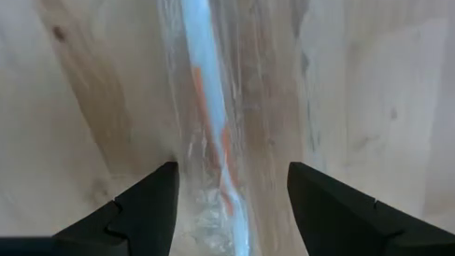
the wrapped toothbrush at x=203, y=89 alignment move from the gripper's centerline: Left by 10 mm; up by 30 mm
